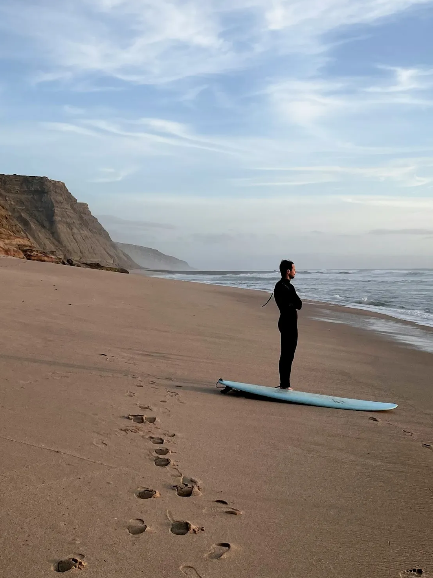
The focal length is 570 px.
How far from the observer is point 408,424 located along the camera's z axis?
5.84 meters

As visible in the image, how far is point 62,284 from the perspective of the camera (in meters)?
15.3

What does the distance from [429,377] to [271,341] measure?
354 centimetres

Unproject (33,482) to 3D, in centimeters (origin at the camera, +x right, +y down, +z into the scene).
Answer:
(-104, 111, 349)

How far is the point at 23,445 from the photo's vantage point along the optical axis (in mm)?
3994

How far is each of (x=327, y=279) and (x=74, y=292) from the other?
45.8 metres

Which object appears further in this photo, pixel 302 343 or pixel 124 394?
pixel 302 343

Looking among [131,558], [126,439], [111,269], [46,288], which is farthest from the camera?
[111,269]

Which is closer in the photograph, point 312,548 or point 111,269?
point 312,548

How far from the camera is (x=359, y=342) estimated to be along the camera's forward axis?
1230 centimetres

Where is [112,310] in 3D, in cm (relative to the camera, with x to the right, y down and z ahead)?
(-207, 42, 1192)

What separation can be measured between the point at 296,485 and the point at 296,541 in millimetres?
776

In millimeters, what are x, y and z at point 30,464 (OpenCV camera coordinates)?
(-1134, 1069, 3732)

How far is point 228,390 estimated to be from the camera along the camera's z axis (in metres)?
6.54

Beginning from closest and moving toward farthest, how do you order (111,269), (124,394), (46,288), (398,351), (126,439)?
(126,439) < (124,394) < (398,351) < (46,288) < (111,269)

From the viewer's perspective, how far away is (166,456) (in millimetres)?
4227

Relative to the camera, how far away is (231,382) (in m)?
6.63

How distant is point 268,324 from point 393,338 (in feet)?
10.3

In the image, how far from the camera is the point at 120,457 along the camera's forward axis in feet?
13.3

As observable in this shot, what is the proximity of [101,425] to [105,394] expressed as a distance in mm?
900

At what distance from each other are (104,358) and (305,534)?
4335 mm

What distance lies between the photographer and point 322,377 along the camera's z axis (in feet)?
26.9
